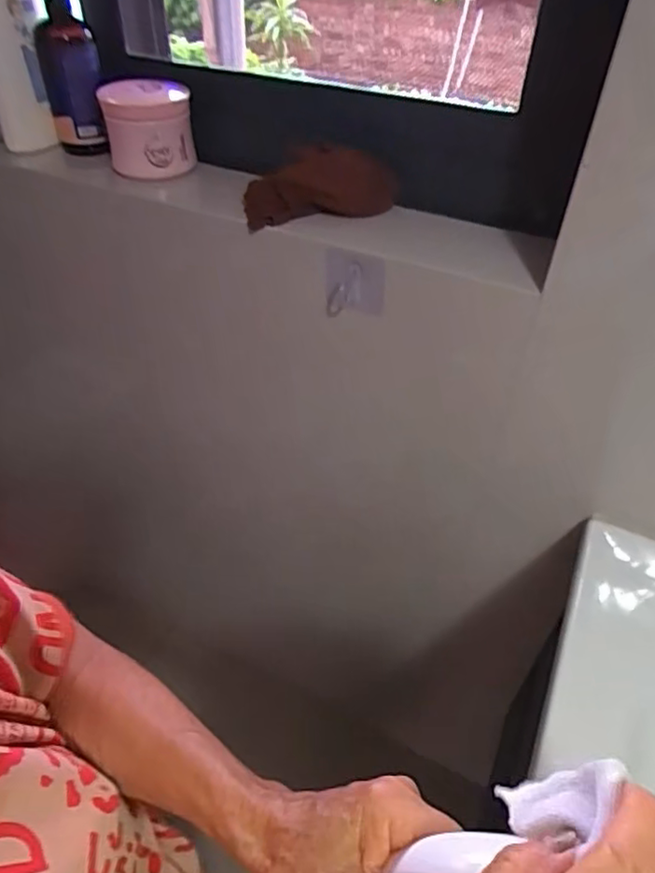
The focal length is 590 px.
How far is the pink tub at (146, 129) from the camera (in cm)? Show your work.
Opposite edges: (146, 79), (146, 180)
True size: about 12.0 cm
Size in pixels = 180 - 79 = 101 px
Depth = focal length * true size / size in pixels = 590 * 12.0 / 101 = 70.1 cm
